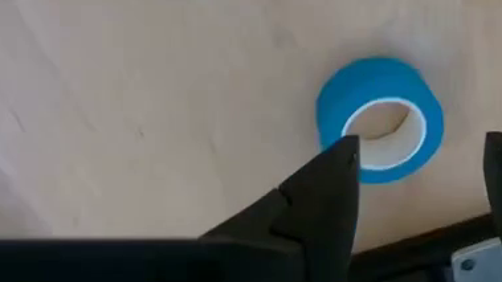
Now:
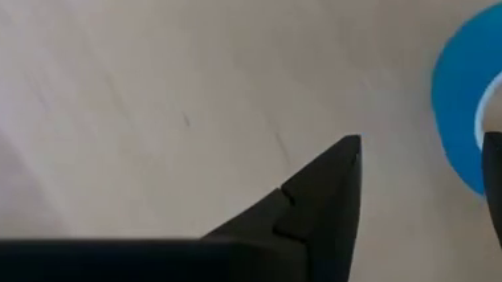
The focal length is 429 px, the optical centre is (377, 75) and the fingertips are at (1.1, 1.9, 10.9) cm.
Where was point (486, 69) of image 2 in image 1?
[352, 104]
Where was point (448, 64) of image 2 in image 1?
[325, 99]
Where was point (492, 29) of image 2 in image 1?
[357, 80]
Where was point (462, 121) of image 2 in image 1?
[335, 132]
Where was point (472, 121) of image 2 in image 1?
[340, 132]
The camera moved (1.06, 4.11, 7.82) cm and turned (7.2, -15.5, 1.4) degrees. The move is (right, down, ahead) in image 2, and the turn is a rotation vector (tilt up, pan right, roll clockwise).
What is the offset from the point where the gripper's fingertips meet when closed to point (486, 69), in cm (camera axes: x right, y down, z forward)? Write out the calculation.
In image 1: (352, 104)
Lens distortion: small
Corrected for the turn = (352, 104) rotated by (-7.2, 15.5, -1.4) degrees = (472, 160)
Shift in y = 160 − 69 = 91 px
Pixels from centre = 160 − 75 = 85 px
Depth = (focal length × move down − pixels from centre × move ahead) ÷ shift = (429 × 4.11 − 85 × 7.82) ÷ 91 = (1763.19 − 664.7) ÷ 91 = 1098.49 ÷ 91 = 12.1 cm
Right of the camera = (x − centre x) × depth ÷ focal length = (486 − 377) × 12.1 ÷ 429 = 3.1 cm
Down from the camera = (y − centre y) × depth ÷ focal length = (69 − 75) × 12.1 ÷ 429 = -0.2 cm
From the fingertips = (right, down, depth) − fingertips = (3.1, -0.2, 12.1) − (1.1, 1.9, 10.9) = (2.0, -2.1, 1.2) cm
Is that point where the fingertips would close? no
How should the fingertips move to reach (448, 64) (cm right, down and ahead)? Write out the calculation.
In image 1: (325, 99)
Lens distortion: small
Corrected for the turn = (325, 99) rotated by (-7.2, 15.5, -1.4) degrees = (443, 154)
Shift in y = 154 − 64 = 90 px
Pixels from centre = 154 − 75 = 79 px
Depth = (focal length × move down − pixels from centre × move ahead) ÷ shift = (429 × 4.11 − 79 × 7.82) ÷ 90 = (1763.19 − 617.78) ÷ 90 = 1145.41 ÷ 90 = 12.7 cm
Right of the camera = (x − centre x) × depth ÷ focal length = (448 − 377) × 12.7 ÷ 429 = 2.1 cm
Down from the camera = (y − centre y) × depth ÷ focal length = (64 − 75) × 12.7 ÷ 429 = -0.3 cm
From the fingertips = (right, down, depth) − fingertips = (2.1, -0.3, 12.7) − (1.1, 1.9, 10.9) = (1.0, -2.2, 1.8) cm
Is that point where the fingertips would close? no
